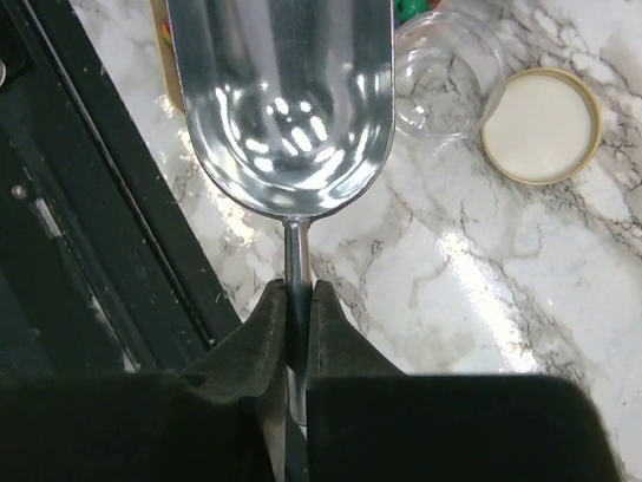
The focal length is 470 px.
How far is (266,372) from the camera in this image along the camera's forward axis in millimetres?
78

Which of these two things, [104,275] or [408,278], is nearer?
[408,278]

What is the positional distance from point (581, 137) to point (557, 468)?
1.220 feet

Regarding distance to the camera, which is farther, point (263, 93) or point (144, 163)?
point (144, 163)

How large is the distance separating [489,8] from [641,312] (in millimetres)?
257

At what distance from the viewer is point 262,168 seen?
0.121 m

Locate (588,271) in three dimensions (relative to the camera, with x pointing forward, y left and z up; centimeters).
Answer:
(34.8, -20.2, -2.3)

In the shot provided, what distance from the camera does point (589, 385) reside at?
35.2 cm

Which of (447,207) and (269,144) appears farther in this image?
(447,207)

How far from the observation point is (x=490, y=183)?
0.352 metres

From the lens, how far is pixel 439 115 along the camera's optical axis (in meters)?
0.353

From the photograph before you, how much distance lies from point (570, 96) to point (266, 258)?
263mm

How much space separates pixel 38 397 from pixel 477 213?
0.351m

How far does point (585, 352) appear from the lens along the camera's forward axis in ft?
1.152

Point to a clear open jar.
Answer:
(450, 73)

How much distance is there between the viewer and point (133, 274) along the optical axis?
0.384 meters

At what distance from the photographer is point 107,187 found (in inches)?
15.11

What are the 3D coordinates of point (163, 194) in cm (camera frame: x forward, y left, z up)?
(38.1, 13.0, 3.9)
